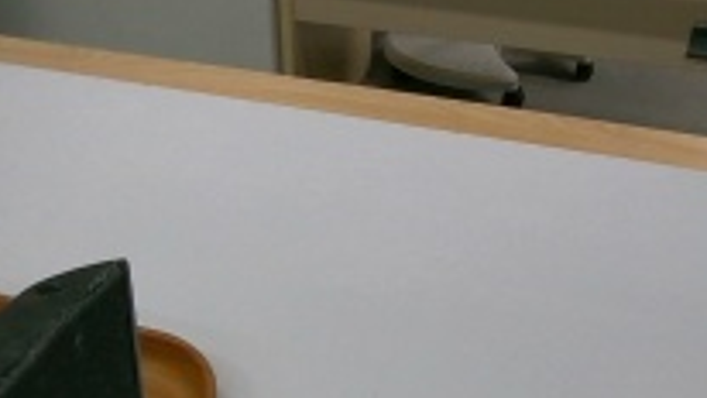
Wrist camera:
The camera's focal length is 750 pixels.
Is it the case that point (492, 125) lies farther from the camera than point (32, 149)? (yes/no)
Yes
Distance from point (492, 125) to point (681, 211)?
156mm
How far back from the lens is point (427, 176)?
381mm
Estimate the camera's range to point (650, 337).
272mm
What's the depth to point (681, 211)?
353mm
